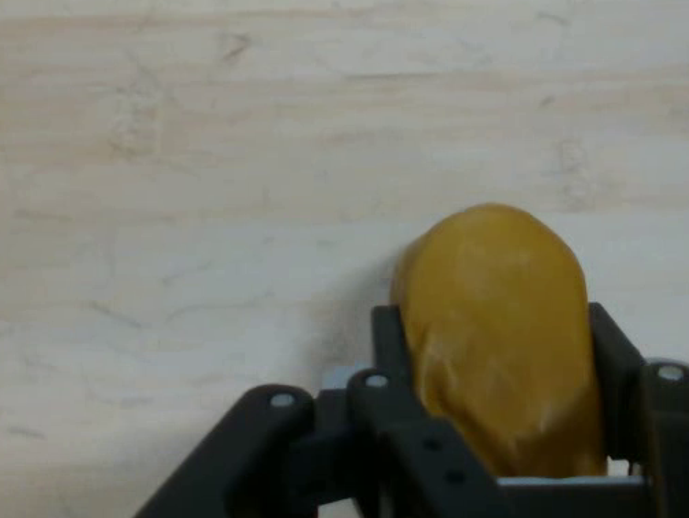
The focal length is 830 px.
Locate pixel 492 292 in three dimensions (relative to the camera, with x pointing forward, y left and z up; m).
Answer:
(0.175, -0.031, -0.007)

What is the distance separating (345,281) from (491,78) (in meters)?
0.074

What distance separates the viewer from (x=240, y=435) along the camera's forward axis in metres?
0.132

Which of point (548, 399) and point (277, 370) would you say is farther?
point (277, 370)

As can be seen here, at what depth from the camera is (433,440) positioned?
11.9 cm

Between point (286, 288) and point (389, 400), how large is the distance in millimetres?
83

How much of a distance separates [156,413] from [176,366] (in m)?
0.012

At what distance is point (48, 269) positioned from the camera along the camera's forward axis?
0.217 m

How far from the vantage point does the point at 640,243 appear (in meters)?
0.224

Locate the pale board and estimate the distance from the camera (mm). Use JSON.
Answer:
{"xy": [192, 133], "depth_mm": 230}

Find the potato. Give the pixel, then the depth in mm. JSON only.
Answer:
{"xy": [506, 325], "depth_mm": 170}

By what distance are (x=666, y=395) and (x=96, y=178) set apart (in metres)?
0.155

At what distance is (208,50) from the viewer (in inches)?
9.37

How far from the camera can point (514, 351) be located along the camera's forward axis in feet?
0.545

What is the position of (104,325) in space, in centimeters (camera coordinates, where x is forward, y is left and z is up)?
(21.3, 6.1, -1.7)

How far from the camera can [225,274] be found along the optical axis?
0.218m

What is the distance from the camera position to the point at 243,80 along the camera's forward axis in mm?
235

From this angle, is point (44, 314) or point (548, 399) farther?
point (44, 314)
